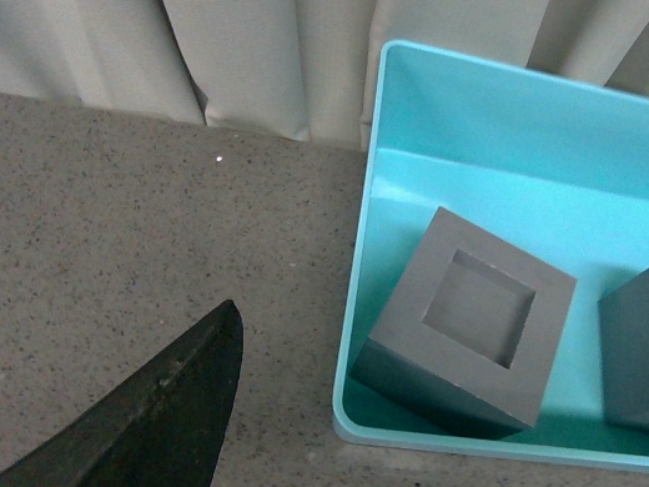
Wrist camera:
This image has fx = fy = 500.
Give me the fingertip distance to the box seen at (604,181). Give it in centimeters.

about 36.7 centimeters

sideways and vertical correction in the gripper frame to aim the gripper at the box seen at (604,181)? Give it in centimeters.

right: 16.7 centimeters / down: 11.4 centimeters

